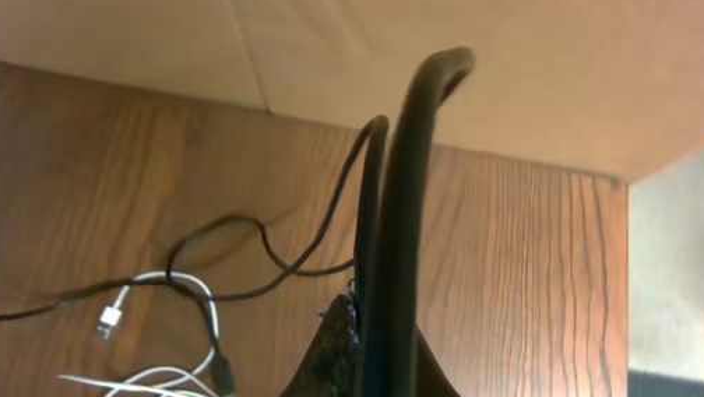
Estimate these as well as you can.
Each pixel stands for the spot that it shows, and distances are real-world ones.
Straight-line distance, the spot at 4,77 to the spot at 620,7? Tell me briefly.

Looks like 58.7 cm.

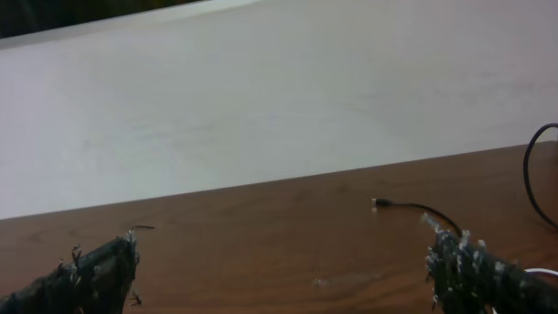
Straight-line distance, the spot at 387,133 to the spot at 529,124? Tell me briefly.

Looks like 29.3 cm.

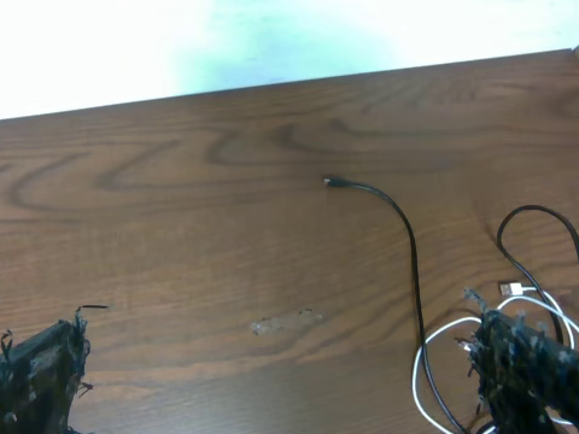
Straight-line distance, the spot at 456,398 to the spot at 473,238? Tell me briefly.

Looks like 18.9 cm.

